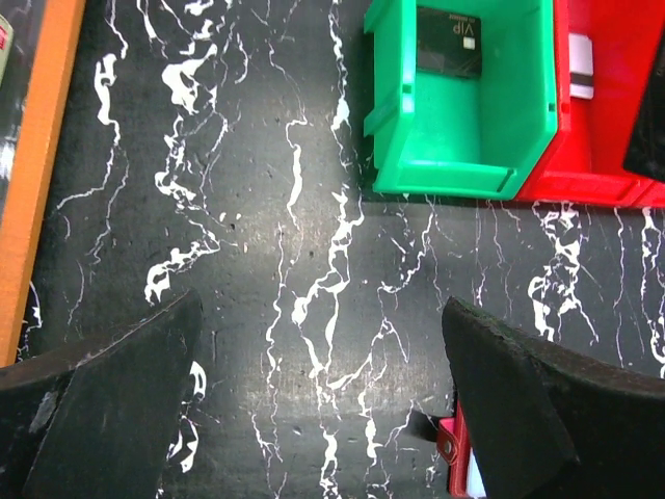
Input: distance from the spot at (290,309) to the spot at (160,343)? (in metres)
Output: Somewhere around 0.201 metres.
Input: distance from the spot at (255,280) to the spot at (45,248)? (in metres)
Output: Somewhere around 0.145 metres.
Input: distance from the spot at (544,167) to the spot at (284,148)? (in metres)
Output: Somewhere around 0.202 metres.
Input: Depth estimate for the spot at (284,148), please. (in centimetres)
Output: Its depth is about 32.0 centimetres.
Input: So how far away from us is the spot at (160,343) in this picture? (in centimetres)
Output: Estimated at 11.3 centimetres.
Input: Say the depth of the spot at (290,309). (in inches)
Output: The depth is 12.3 inches.
